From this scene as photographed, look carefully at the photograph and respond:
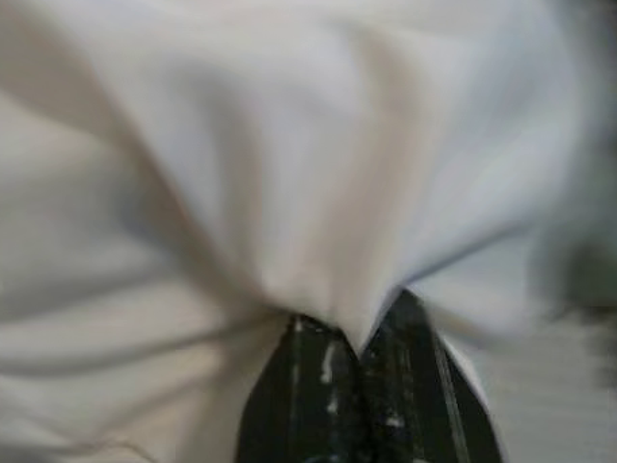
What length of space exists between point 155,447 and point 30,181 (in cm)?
5.5

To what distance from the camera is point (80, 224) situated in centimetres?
8.7

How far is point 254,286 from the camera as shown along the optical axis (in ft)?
0.329

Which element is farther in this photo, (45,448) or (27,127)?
(45,448)

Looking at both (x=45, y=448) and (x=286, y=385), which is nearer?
(x=286, y=385)

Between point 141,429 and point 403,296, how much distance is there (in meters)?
0.057

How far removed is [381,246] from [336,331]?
0.048 ft

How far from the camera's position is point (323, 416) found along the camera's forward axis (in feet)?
0.229

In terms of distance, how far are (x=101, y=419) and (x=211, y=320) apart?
2.9 cm

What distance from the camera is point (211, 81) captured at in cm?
7.9

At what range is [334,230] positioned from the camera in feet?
0.291

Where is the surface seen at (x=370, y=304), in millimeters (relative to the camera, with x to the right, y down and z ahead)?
(9, 11, 82)

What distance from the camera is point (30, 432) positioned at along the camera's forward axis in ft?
0.350

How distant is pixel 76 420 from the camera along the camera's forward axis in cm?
10.3

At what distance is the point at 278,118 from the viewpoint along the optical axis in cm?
8.3

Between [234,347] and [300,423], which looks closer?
[300,423]

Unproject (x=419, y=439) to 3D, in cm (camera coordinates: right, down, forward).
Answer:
(1.3, 2.5, 6.8)

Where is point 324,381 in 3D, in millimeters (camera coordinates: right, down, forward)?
(2, 20, 74)

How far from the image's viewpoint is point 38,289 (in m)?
0.099

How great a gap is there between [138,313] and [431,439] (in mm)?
53
